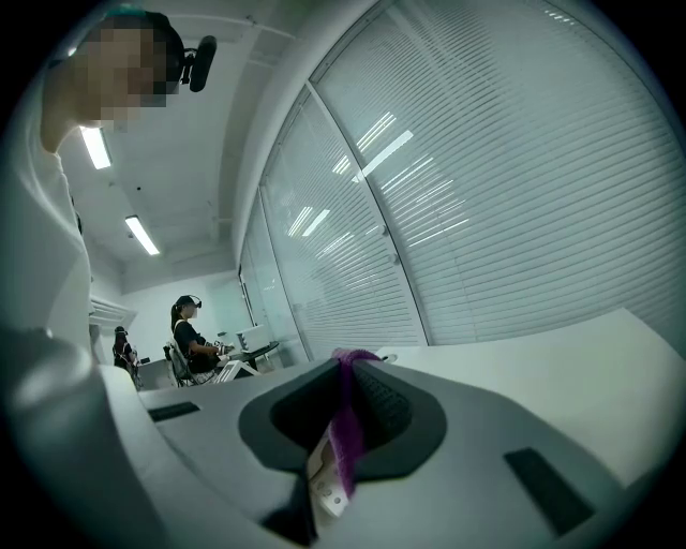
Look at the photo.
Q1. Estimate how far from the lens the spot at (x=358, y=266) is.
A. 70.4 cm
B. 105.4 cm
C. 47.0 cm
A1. A

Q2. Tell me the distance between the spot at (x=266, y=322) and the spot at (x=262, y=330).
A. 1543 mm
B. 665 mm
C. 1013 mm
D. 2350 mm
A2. B

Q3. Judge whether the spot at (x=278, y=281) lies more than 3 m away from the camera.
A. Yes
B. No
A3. B

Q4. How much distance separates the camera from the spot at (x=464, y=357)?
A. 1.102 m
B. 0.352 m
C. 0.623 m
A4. B

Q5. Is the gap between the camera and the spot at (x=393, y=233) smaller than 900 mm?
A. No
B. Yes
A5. B

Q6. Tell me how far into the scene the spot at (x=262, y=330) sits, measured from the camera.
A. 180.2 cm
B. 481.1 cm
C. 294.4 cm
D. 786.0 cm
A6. A

